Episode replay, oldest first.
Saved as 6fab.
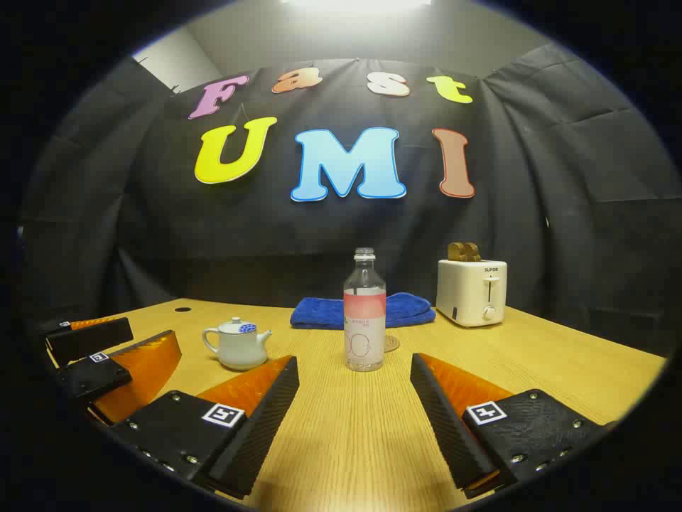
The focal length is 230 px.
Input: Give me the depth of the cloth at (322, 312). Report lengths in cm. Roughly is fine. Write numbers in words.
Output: fifty-three centimetres
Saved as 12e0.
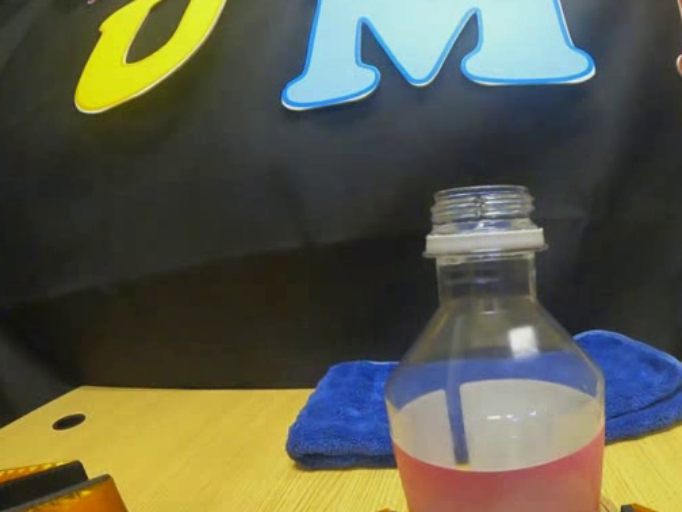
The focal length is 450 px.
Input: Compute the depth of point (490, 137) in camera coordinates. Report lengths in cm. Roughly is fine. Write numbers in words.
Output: forty-three centimetres
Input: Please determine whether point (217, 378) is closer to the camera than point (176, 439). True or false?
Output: false
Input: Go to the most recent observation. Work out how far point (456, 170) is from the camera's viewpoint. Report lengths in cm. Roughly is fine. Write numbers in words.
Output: forty-four centimetres
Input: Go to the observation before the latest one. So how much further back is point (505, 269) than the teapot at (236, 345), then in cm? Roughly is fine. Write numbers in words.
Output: fourteen centimetres
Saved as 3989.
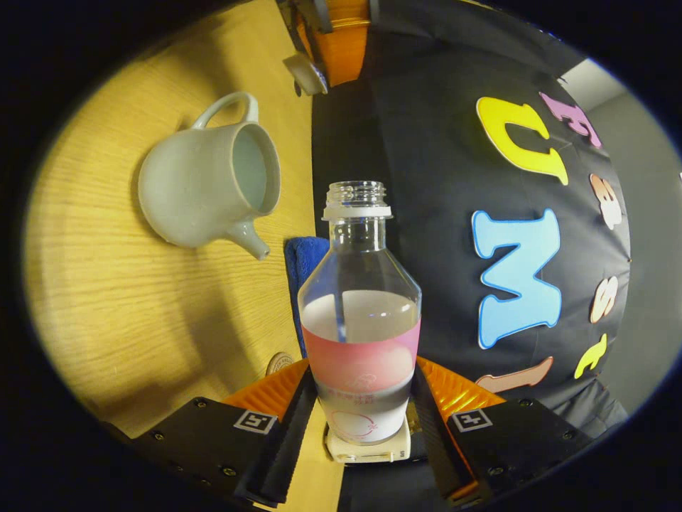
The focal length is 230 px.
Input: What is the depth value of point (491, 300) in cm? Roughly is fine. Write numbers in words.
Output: forty-three centimetres
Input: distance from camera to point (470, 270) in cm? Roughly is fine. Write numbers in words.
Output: forty-three centimetres
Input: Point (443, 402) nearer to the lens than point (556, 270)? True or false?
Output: true
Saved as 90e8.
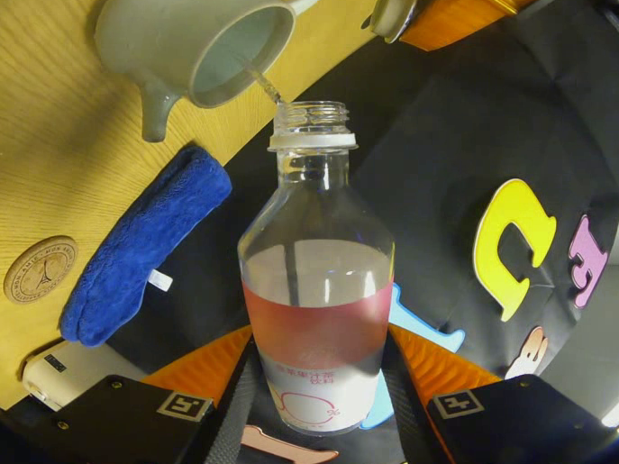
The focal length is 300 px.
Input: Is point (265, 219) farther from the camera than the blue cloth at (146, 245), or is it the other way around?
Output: the blue cloth at (146, 245)
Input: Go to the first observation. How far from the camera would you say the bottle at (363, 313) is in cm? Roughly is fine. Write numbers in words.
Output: twenty-eight centimetres
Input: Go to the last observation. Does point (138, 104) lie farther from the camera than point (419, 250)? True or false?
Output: false
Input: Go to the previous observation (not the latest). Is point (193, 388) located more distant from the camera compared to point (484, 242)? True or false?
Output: false
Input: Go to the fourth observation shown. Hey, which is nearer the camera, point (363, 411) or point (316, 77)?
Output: point (363, 411)
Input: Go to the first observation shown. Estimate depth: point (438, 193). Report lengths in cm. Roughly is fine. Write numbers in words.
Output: sixty-seven centimetres
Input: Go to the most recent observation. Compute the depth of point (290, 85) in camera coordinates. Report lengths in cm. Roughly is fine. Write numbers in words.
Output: forty centimetres
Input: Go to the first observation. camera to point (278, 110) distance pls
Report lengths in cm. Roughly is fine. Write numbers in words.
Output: sixty-nine centimetres
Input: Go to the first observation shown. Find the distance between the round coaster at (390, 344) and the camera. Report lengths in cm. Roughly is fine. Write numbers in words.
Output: thirty-eight centimetres
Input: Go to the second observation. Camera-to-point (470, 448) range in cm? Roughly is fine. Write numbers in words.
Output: eight centimetres
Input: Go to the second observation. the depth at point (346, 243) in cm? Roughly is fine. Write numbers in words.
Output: forty-seven centimetres
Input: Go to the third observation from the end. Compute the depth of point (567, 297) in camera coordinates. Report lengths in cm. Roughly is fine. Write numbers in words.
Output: forty-one centimetres
